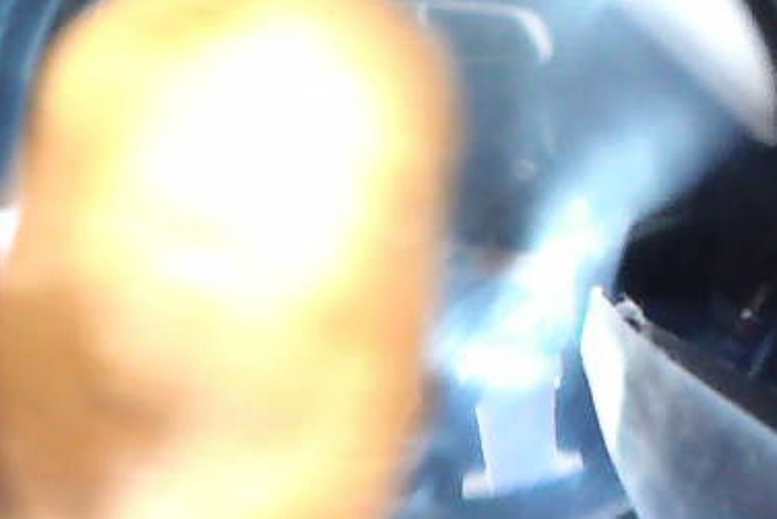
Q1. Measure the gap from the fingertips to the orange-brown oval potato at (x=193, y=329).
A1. about 1.2 in

